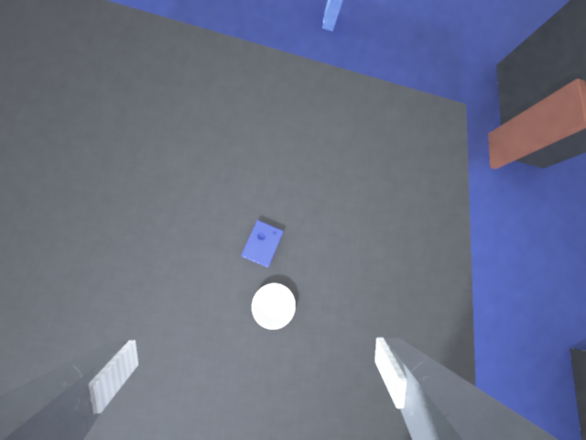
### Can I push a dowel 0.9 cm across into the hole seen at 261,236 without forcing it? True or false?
True

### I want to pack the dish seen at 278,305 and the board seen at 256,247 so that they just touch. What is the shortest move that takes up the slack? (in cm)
2.9 cm

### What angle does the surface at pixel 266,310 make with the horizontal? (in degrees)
0 degrees

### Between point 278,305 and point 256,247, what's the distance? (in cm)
10.5 cm

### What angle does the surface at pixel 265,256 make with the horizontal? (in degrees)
0 degrees

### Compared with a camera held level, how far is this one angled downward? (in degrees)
73 degrees

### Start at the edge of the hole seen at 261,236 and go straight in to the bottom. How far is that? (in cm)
0.4 cm

